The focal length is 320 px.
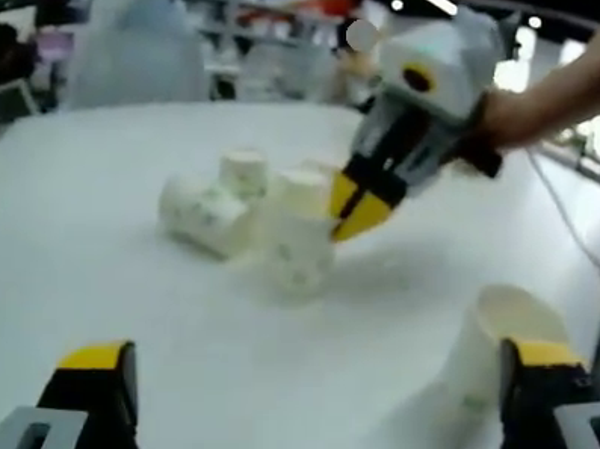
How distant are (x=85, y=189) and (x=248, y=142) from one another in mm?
370

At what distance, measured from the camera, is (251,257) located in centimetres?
32.8

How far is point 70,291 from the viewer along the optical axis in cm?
23.2

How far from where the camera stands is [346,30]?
1480 millimetres

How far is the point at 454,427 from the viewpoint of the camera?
17.9cm

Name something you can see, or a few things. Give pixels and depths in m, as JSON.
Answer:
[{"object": "white table", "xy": [65, 244], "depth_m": 0.282}, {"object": "lone cup", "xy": [488, 342], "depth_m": 0.148}]

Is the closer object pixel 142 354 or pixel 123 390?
pixel 123 390

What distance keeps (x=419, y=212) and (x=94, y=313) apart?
460 millimetres

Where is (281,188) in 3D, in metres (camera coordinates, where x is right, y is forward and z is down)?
(-0.017, 0.305, -0.034)

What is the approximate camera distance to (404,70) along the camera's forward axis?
19.8 cm

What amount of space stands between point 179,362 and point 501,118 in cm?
31.8

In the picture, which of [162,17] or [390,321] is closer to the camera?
[390,321]

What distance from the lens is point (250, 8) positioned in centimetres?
422.3

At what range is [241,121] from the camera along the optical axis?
33.21 inches

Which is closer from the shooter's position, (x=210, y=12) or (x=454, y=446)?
(x=454, y=446)

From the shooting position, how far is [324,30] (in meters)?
4.910

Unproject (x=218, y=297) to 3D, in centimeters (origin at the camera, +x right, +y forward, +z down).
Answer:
(-7.1, 27.0, 6.4)

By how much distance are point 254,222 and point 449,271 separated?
0.236 m
